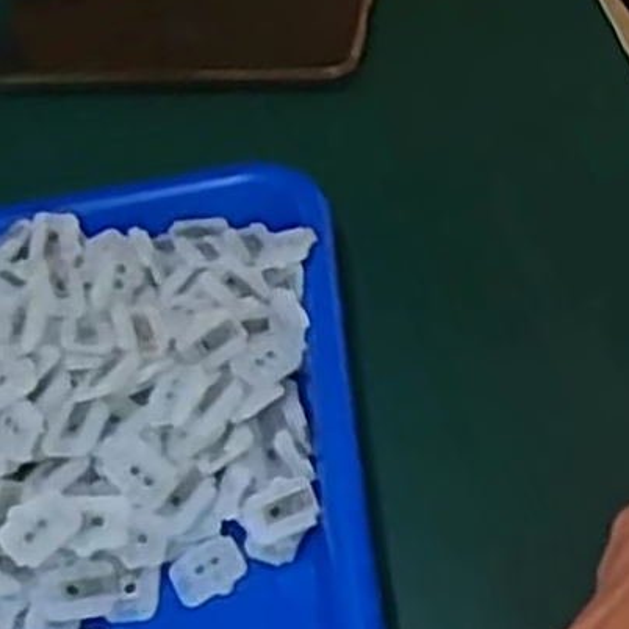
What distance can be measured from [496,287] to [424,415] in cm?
9.4

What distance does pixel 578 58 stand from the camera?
0.629 metres

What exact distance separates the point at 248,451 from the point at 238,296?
0.057m

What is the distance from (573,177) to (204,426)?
0.362m

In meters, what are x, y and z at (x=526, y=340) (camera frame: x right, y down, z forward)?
(0.130, 0.016, 0.717)

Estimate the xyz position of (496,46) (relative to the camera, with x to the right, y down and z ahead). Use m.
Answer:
(0.096, -0.143, 0.617)

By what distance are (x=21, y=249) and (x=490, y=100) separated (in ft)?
0.978

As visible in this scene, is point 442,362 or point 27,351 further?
point 442,362

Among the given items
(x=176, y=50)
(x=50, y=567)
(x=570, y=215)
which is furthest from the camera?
(x=570, y=215)

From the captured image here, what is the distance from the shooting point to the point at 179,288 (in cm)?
41.2

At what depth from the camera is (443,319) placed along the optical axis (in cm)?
70.1

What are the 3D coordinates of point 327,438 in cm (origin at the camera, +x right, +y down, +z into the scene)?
(0.5, 3.9, 37.7)

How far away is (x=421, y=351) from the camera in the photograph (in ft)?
2.327

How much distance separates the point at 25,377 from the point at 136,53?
283mm

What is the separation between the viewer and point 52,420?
1.217 ft

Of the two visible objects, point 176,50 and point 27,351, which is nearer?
point 27,351

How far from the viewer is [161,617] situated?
14.44 inches

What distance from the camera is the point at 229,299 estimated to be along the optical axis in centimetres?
40.2

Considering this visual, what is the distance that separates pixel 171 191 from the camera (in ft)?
1.446

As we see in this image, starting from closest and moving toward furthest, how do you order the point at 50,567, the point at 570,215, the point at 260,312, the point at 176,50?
the point at 50,567 → the point at 260,312 → the point at 176,50 → the point at 570,215

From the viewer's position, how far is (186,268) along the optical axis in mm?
417

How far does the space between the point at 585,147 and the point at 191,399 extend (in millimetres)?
363

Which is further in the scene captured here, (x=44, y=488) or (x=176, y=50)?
(x=176, y=50)
